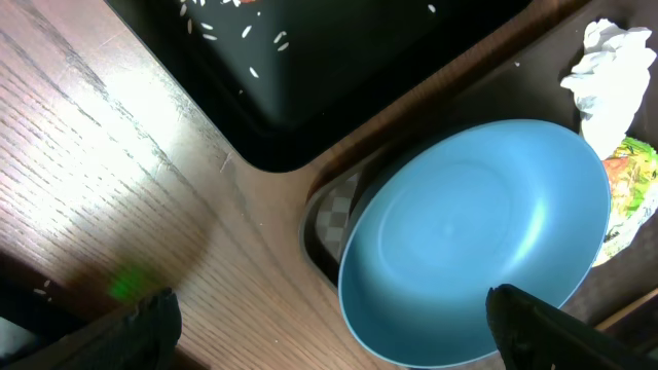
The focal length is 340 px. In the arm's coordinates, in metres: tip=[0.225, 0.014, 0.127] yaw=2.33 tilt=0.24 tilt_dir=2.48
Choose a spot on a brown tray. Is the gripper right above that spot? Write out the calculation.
Brown tray: at (517, 93)
Going straight down, the gripper lands at: (286, 173)
Offset right in the picture ~ 0.168 m
Offset up in the picture ~ 0.035 m
Picture right, in the arm's axes = (cos(yaw), sin(yaw)) = (cos(2.33), sin(2.33)) = (-0.688, 0.725)
Picture up, in the arm's axes = (-sin(yaw), cos(yaw)) = (-0.725, -0.688)
Move = offset right * picture right + offset up * picture up = 0.168 * (-0.688, 0.725) + 0.035 * (-0.725, -0.688) = (-0.141, 0.098) m
Target = tip + move = (0.225, 0.014) + (-0.141, 0.098) = (0.084, 0.112) m
Distance to move = sqrt((-0.141)**2 + 0.098**2) = 0.172 m
Lined up (within 0.02 m)? 0.172 >= 0.02, so no
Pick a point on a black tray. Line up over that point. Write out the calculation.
Black tray: at (371, 45)
Going straight down, the gripper lands at: (286, 173)
Offset right in the picture ~ 0.058 m
Offset up in the picture ~ 0.064 m
Picture right, in the arm's axes = (cos(yaw), sin(yaw)) = (cos(2.33), sin(2.33)) = (-0.688, 0.725)
Picture up, in the arm's axes = (-sin(yaw), cos(yaw)) = (-0.725, -0.688)
Move = offset right * picture right + offset up * picture up = 0.058 * (-0.688, 0.725) + 0.064 * (-0.725, -0.688) = (-0.086, -0.002) m
Target = tip + move = (0.225, 0.014) + (-0.086, -0.002) = (0.139, 0.012) m
Distance to move = sqrt((-0.086)**2 + (-0.002)**2) = 0.086 m
Lined up before the move (within 0.02 m)? 0.086 >= 0.02, so no
